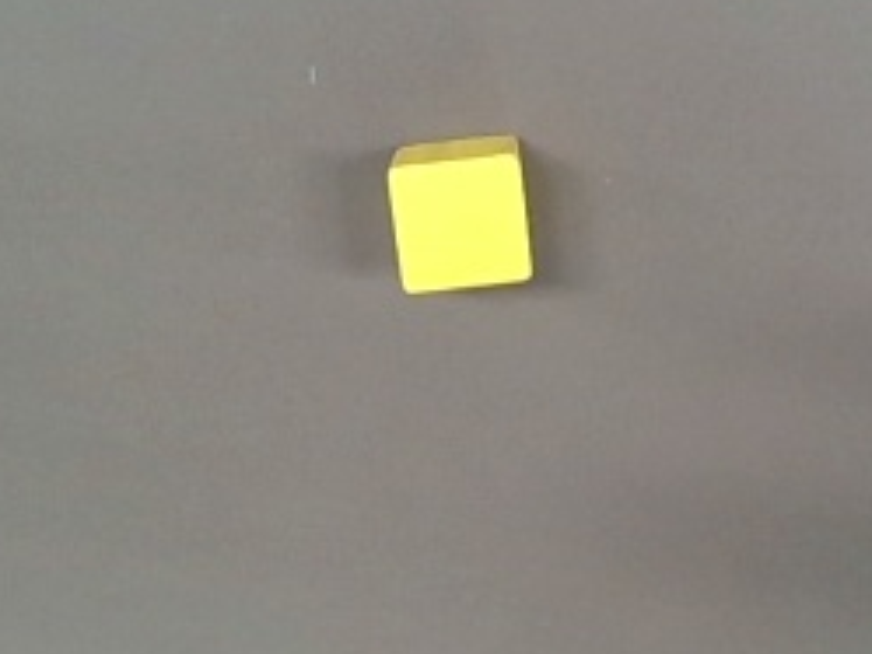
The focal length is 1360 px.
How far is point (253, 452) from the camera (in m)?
0.587
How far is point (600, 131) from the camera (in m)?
0.550
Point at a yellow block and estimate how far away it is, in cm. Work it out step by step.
Position in the image: (460, 187)
Endpoints: (451, 140), (467, 289)
Size in the image = √((467 − 451)² + (289 − 140)²) = 150 px
True size ≈ 5.7 cm
Distance = focal length × true size ÷ size in the image = 1360 × 5.7 ÷ 150 = 51.7 cm
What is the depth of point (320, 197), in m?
0.557
